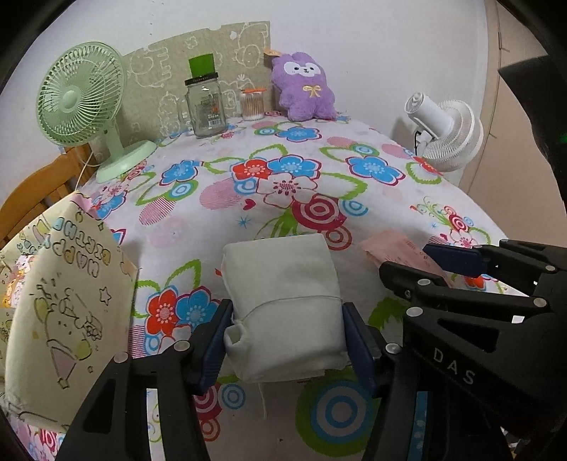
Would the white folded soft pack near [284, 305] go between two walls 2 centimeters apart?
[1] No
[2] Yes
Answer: [1]
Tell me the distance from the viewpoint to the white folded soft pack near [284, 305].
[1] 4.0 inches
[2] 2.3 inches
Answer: [1]
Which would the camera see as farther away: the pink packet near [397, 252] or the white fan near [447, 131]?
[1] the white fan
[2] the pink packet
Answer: [1]
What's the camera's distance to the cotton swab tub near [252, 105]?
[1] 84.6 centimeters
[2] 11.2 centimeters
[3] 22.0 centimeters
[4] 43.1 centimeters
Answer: [4]
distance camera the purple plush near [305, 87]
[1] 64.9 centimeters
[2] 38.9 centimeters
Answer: [2]
